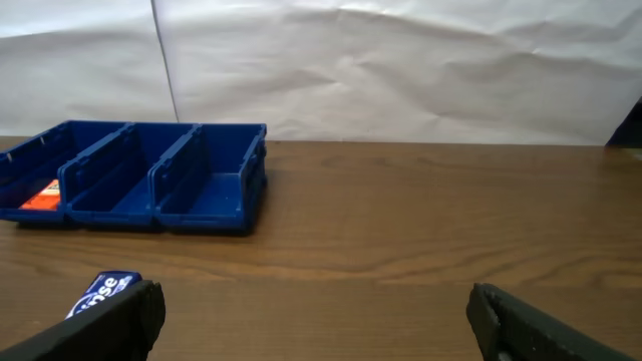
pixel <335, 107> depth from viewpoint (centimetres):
58.1
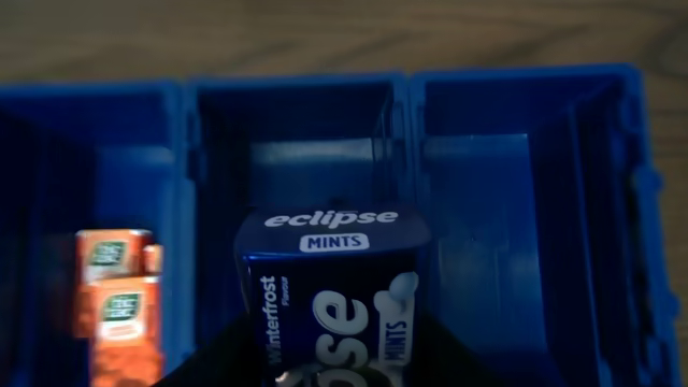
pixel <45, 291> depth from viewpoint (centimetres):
18.3
